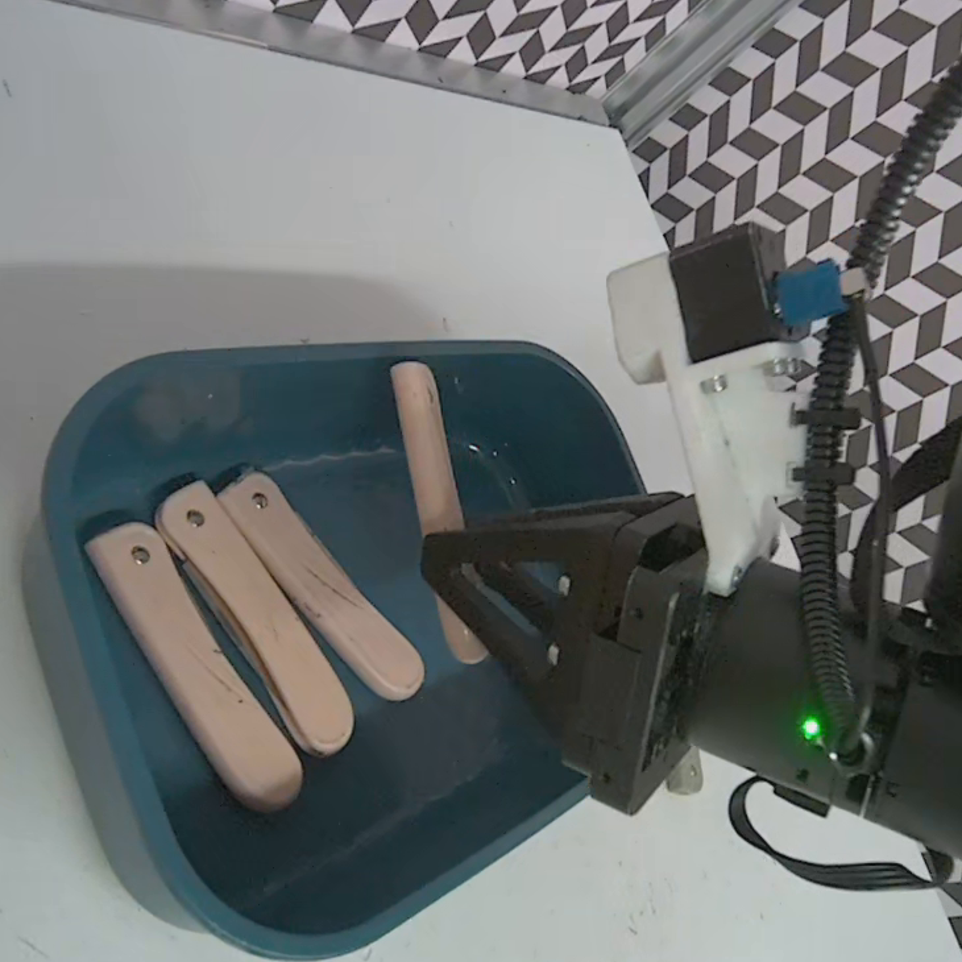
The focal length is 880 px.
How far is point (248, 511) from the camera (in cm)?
31.5
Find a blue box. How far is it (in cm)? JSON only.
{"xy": [448, 778], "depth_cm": 35.0}
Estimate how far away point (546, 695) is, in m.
0.26
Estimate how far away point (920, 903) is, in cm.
59.8
